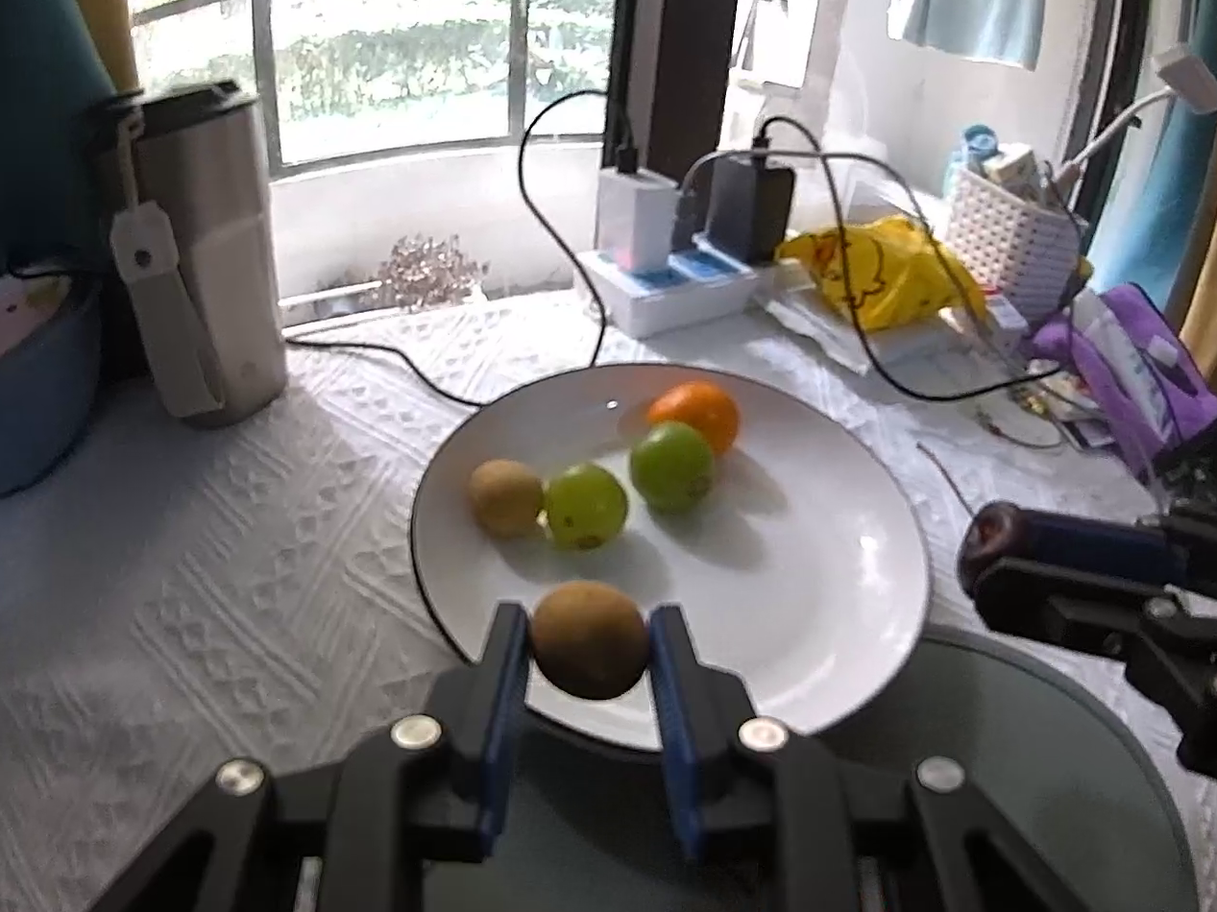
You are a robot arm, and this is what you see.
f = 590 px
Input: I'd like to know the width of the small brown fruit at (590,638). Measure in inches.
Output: Roughly 0.9 in.
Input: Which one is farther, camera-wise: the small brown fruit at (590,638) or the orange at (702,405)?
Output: Looks like the orange.
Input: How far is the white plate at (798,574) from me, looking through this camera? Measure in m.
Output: It's about 0.201 m away.
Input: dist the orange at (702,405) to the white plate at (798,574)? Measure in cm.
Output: Roughly 7.5 cm.
